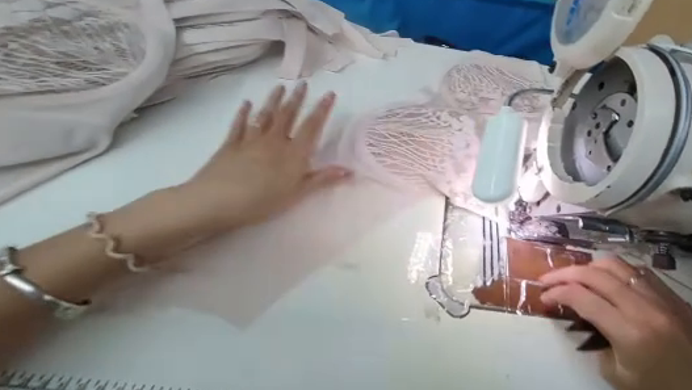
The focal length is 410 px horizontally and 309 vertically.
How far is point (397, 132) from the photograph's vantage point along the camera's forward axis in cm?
40.6

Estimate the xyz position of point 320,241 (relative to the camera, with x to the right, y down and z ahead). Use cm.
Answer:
(-1.7, 4.4, 35.3)

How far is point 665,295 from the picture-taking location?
0.265 metres

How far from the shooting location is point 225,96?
1.487 feet

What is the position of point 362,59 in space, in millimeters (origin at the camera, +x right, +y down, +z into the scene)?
(17, -223, 489)

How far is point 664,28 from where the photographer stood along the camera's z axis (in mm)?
386

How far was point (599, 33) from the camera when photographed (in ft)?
0.569

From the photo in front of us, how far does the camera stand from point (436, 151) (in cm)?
39.6

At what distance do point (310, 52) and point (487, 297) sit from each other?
384mm

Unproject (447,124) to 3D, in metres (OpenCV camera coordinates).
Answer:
(0.103, -0.094, 0.408)

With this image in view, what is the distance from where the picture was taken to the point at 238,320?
1.086 feet

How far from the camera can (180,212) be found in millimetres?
292

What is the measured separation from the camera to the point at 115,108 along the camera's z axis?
1.239ft
